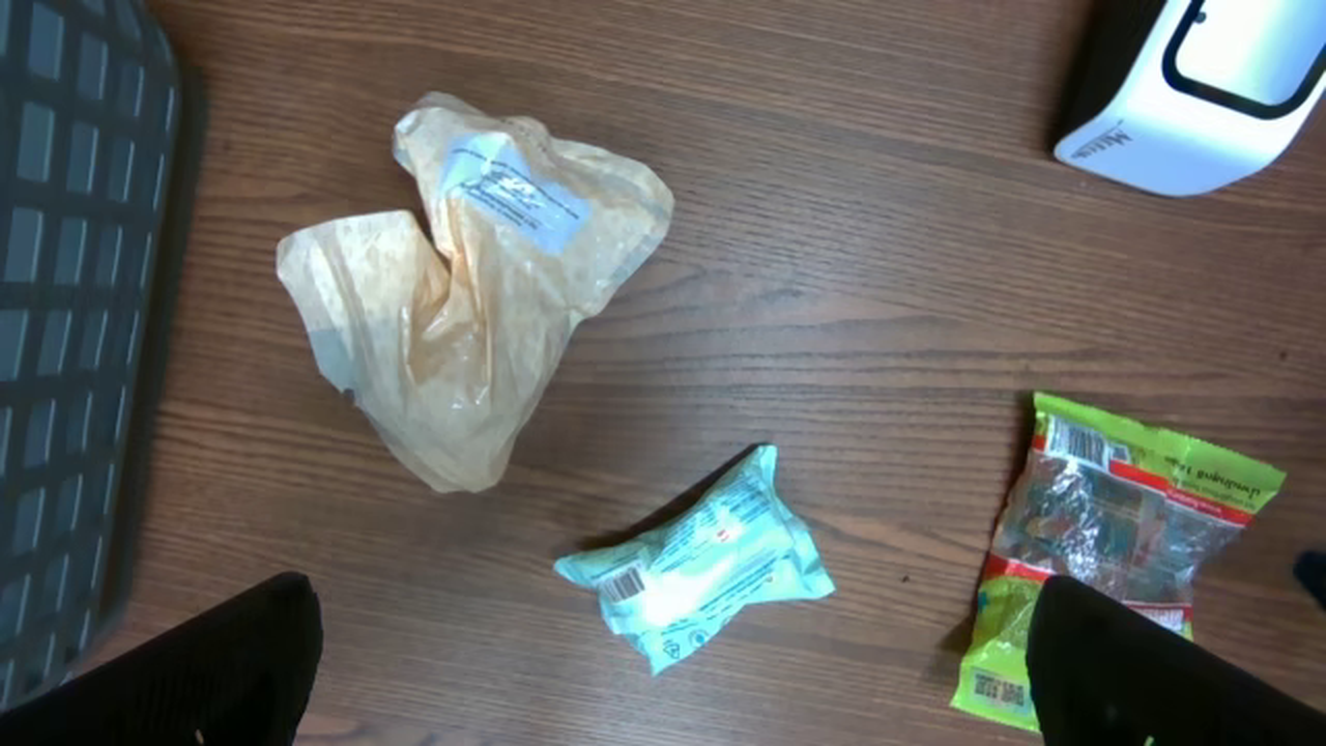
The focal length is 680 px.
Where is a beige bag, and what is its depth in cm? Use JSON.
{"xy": [440, 322], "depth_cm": 30.7}
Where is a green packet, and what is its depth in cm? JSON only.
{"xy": [1134, 498], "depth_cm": 36.8}
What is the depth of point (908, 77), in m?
0.371
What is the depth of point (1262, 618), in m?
0.405
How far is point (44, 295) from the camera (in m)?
0.260
